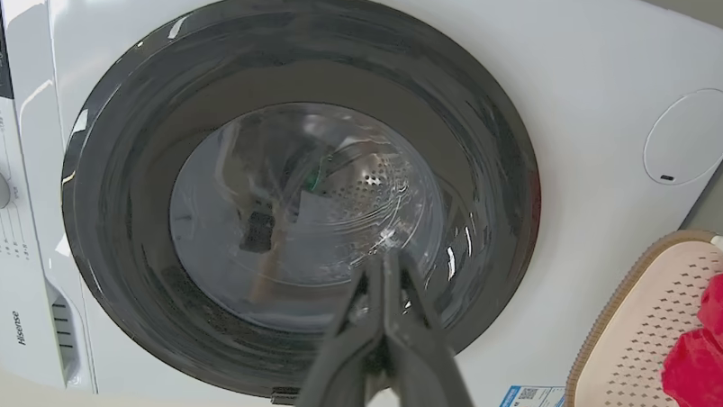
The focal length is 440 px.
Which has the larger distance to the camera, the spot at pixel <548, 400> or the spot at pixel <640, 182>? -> the spot at pixel <548, 400>
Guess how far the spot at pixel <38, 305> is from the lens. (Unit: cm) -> 50.5 cm
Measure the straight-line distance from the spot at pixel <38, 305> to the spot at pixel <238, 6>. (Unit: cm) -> 41.2 cm
